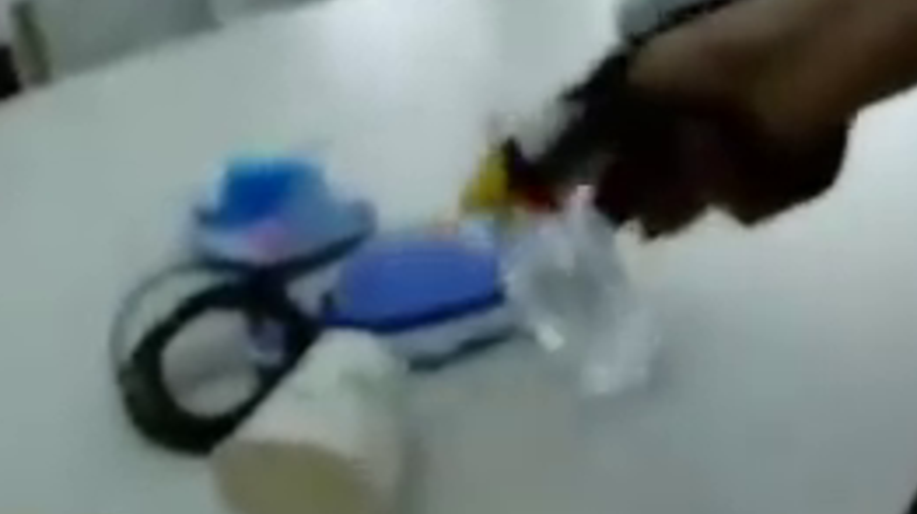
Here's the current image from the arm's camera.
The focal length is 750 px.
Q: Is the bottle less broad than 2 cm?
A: No.
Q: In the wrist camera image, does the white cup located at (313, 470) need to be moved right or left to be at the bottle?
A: Right.
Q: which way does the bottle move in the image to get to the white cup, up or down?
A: Down.
